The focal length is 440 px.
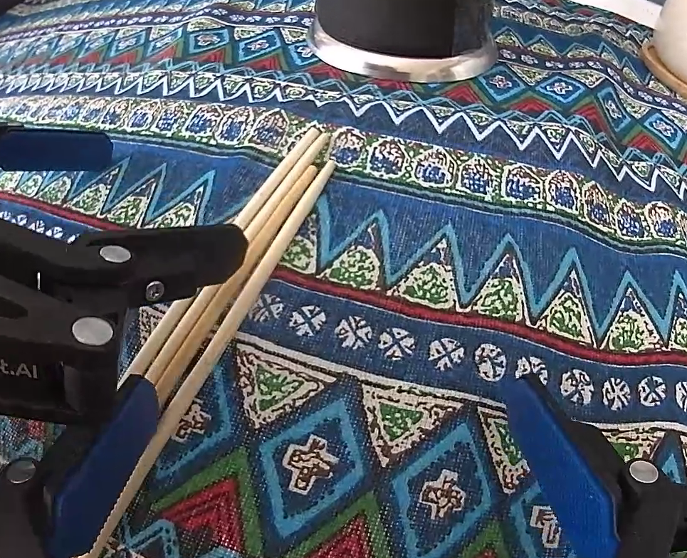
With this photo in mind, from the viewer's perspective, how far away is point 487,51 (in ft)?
0.73

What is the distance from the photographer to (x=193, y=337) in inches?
5.10

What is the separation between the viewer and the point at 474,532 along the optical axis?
0.10m

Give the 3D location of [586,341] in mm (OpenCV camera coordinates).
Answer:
(81, 22, 130)

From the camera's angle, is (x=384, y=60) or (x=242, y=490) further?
(x=384, y=60)

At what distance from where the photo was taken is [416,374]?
12.6cm

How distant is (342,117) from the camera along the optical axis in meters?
0.19

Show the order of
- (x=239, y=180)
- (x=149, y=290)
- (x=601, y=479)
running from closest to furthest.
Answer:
(x=601, y=479)
(x=149, y=290)
(x=239, y=180)

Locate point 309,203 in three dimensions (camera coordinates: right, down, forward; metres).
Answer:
(-0.013, -0.028, 0.161)

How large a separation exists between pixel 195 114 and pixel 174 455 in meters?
0.16

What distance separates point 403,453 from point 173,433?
6.5 centimetres

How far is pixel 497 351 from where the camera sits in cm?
12.9

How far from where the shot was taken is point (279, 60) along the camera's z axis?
0.745ft

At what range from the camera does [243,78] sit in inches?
8.40

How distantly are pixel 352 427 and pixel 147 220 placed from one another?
0.11 meters

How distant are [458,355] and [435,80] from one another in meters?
0.15

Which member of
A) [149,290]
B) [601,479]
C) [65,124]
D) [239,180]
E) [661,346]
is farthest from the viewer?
[65,124]

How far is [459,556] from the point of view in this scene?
9.6 centimetres

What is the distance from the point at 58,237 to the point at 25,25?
38.7 centimetres

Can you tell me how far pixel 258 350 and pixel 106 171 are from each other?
4.71 inches

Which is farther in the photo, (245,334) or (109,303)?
(245,334)

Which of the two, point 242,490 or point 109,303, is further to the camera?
point 242,490

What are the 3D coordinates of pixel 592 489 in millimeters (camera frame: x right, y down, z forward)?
(49, 41, 68)
